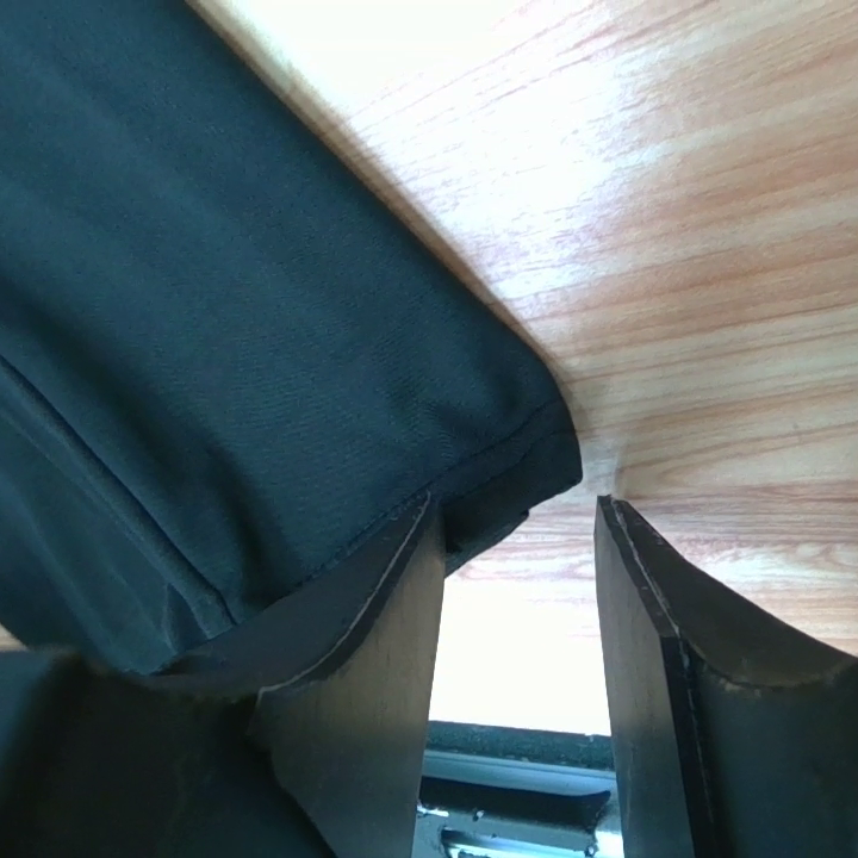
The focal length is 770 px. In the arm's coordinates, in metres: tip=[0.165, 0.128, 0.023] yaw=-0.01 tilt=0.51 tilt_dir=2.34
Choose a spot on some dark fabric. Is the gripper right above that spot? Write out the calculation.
Dark fabric: pixel (134, 361)
Spot straight below the gripper: (529, 494)
Gap right in the picture ≈ -0.097 m
Gap up in the picture ≈ 0.015 m
Picture right, in the arm's axes = (cos(yaw), sin(yaw)) = (cos(-0.01), sin(-0.01)) = (1.000, -0.010)
Picture up, in the arm's axes = (-sin(yaw), cos(yaw)) = (0.010, 1.000)
Move = gap right × picture right + gap up × picture up = -0.097 × (1.000, -0.010) + 0.015 × (0.010, 1.000) = (-0.097, 0.016) m
Goal = tip + move = (0.165, 0.128) + (-0.097, 0.016) = (0.068, 0.144) m
Distance to move = √((-0.097)² + 0.016²) = 0.098 m
Lined up (within 0.02 m)? 0.098 ≥ 0.02, so no
